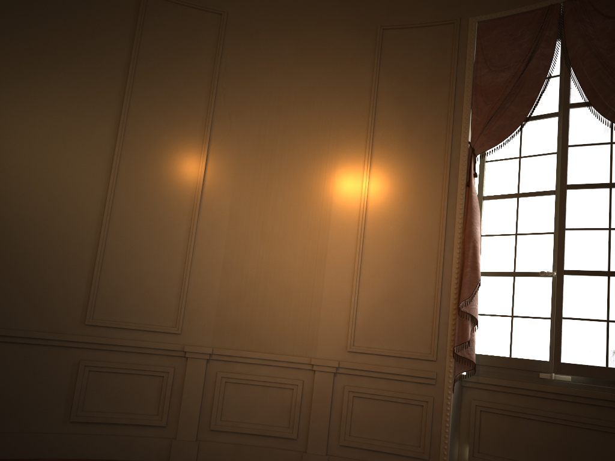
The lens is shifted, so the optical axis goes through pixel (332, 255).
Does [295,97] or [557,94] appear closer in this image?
[557,94]

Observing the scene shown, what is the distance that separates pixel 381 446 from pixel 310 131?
8.60ft

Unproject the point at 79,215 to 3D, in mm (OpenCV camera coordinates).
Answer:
(-1940, -302, 4092)

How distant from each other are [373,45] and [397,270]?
1985 millimetres

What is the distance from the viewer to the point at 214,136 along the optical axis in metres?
4.50

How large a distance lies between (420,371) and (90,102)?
3301 millimetres

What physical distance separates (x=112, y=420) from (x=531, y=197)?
3.60 meters

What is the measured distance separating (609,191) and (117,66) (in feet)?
12.7

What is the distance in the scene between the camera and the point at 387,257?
426 centimetres

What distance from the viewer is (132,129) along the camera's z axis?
4.32 metres

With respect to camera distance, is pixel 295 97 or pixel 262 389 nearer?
pixel 262 389

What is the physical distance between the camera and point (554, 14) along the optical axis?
4.04 meters

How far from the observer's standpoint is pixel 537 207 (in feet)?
13.2

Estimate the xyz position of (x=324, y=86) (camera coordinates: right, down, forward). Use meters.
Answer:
(-0.07, -1.46, 4.62)

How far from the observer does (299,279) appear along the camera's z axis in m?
4.35

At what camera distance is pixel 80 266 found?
4.06m

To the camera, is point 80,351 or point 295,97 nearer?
point 80,351

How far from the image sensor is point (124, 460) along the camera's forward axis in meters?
3.98

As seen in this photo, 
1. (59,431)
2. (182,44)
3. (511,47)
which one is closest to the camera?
(59,431)

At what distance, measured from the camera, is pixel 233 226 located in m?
4.41

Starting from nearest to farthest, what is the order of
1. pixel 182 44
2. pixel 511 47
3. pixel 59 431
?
pixel 59 431
pixel 511 47
pixel 182 44

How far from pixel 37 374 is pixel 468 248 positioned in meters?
3.26

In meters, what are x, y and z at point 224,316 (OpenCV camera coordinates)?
(-0.86, 0.49, 4.30)
